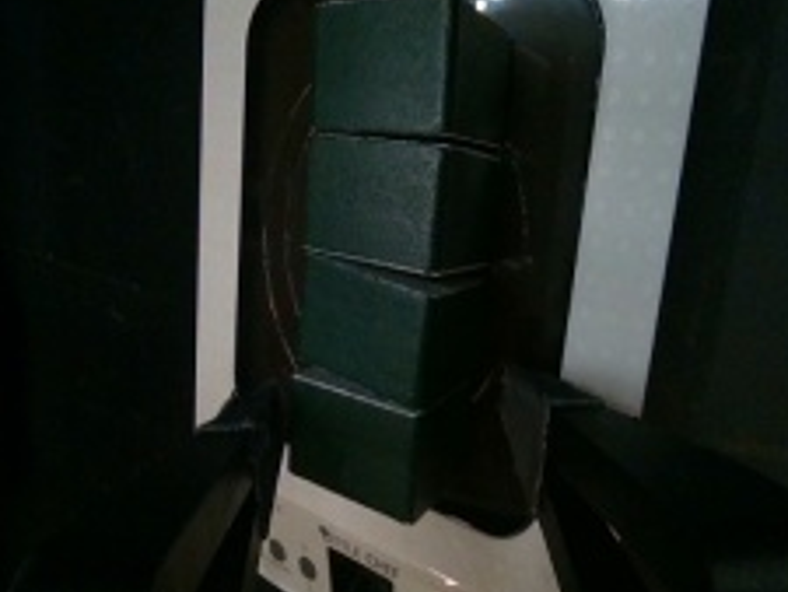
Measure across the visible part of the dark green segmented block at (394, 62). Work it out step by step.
Actual span ≈ 4.7 cm
Endpoints: (317, 57), (505, 71)
Span in the image = √((505 - 317)² + (71 - 57)²) = 189 px
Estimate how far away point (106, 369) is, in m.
0.30
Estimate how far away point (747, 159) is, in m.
0.14
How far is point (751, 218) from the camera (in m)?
0.14
